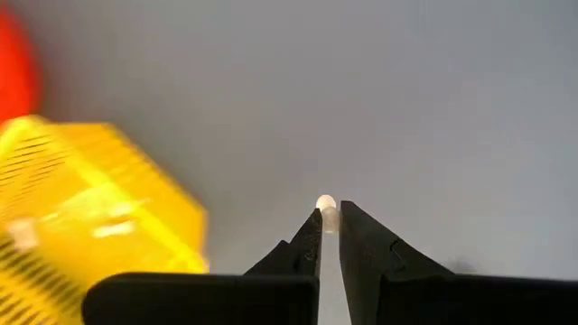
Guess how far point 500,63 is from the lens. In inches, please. Roughly 6.6 in.
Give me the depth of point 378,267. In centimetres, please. Approximately 6.2 cm.
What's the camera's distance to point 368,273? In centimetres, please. Depth: 6.7 cm.
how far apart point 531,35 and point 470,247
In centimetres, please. It comes to 14.4 cm.
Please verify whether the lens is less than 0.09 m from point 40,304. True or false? False.
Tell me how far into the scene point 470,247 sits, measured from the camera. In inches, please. Estimated at 8.4 in.
